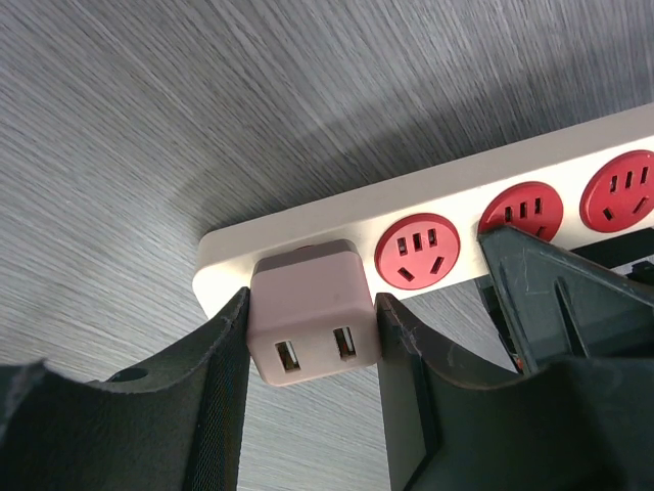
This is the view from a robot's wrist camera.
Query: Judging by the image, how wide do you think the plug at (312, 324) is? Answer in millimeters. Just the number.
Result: 39
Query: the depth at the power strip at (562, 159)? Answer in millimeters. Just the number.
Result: 154
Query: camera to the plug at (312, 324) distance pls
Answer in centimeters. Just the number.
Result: 12.1
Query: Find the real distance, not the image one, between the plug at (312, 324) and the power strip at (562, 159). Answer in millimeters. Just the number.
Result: 116
